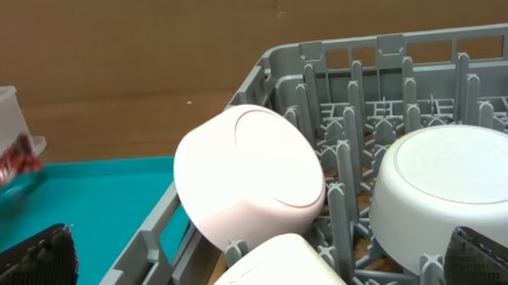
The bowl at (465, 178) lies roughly 0.18 metres from the fingertips.
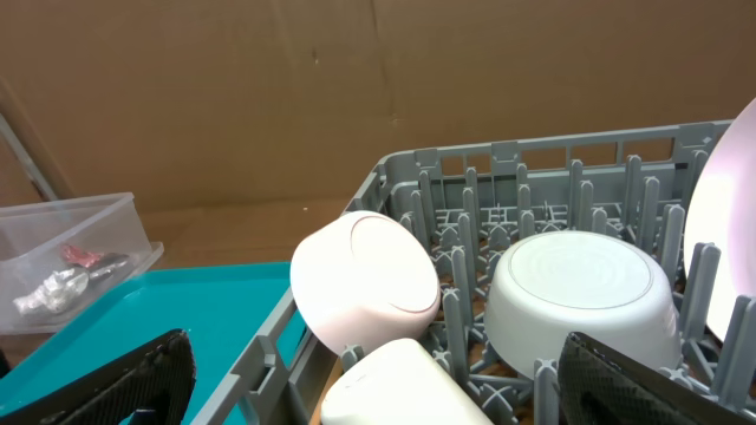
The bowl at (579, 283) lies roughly 0.18 metres from the fingertips.
